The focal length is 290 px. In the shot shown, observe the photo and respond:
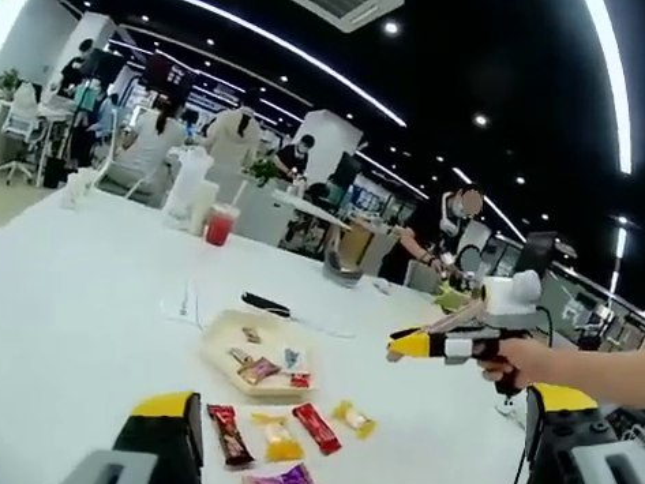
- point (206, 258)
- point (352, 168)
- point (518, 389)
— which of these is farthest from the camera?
point (352, 168)

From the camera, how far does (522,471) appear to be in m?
0.33

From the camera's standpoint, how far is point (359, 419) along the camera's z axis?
389 millimetres

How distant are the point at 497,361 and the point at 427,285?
4.884 feet

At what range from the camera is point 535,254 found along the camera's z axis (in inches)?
68.38

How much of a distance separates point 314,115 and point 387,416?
19.902 feet

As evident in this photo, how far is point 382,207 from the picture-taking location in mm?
5590

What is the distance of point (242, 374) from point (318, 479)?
189mm

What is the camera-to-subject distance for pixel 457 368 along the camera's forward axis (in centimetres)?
75.5

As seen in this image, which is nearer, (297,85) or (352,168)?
(352,168)

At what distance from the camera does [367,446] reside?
1.144 ft

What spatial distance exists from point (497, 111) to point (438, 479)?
3800 millimetres

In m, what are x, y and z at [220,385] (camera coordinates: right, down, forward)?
(-0.154, 0.202, 0.362)

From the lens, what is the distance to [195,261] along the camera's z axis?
71.5cm

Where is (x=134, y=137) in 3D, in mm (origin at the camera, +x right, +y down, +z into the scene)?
(-1401, -774, 1681)

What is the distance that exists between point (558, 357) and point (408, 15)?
9.915ft

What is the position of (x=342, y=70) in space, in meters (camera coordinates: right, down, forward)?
(0.227, -2.559, 3.734)

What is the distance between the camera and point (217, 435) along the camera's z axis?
0.899ft

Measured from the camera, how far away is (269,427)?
1.012 ft

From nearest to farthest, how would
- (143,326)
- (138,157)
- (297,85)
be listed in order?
(143,326), (138,157), (297,85)

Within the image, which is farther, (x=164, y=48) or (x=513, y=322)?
(x=164, y=48)

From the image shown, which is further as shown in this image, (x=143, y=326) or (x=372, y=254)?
(x=372, y=254)

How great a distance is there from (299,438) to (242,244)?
2.563ft
